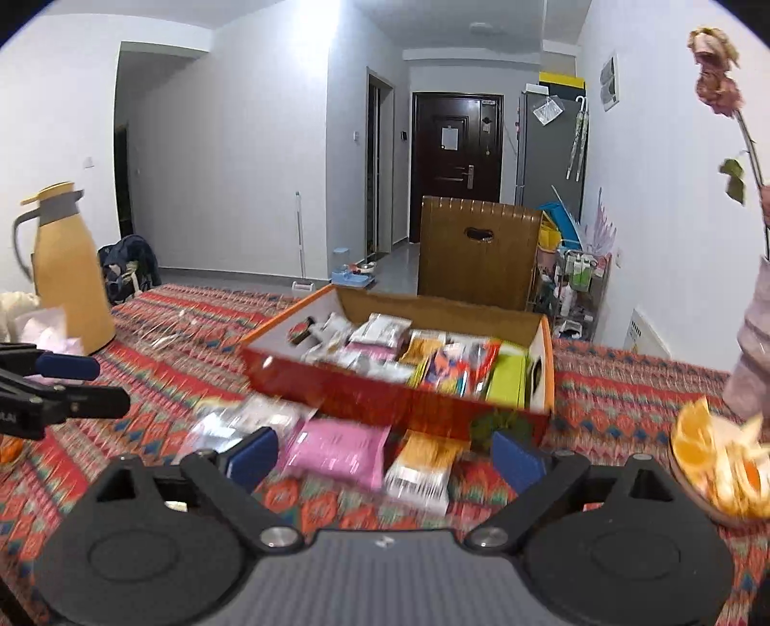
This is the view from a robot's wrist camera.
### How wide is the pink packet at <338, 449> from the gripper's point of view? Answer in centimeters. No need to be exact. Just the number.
8

